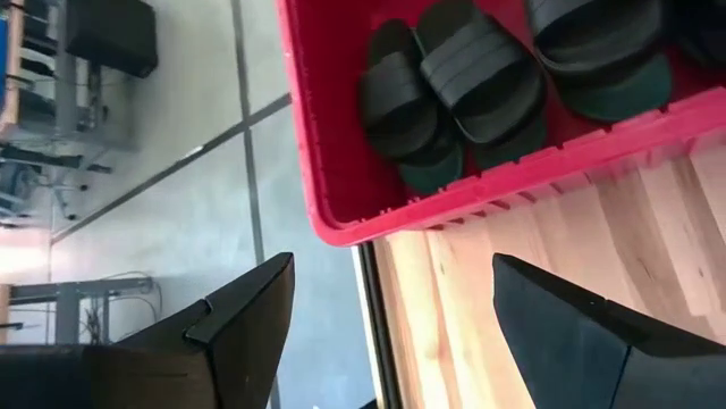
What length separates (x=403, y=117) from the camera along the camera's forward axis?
0.46 m

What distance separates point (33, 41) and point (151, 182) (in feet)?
4.26

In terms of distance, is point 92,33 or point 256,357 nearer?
point 256,357

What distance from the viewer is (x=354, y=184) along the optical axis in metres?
0.47

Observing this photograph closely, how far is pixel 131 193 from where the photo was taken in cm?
310.1

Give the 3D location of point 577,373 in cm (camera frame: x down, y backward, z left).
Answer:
(3.2, -7.0, -4.1)

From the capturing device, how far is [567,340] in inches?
2.87

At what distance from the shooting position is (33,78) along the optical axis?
2651 millimetres

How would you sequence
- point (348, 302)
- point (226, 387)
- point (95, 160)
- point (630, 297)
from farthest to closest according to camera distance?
point (95, 160) > point (348, 302) > point (630, 297) > point (226, 387)

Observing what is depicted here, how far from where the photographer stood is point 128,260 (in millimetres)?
3001

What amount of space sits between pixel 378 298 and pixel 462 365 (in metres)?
0.15

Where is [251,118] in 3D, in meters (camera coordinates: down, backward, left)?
(-0.537, -2.217, 0.689)

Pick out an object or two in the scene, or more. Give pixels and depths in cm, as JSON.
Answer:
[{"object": "slides", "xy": [455, 78], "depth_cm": 40.0}]

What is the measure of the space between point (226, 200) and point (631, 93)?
223.0 cm

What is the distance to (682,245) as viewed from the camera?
37.7 cm

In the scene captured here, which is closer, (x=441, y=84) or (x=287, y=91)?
(x=441, y=84)

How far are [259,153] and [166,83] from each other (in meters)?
1.41

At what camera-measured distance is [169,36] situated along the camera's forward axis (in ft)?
9.66
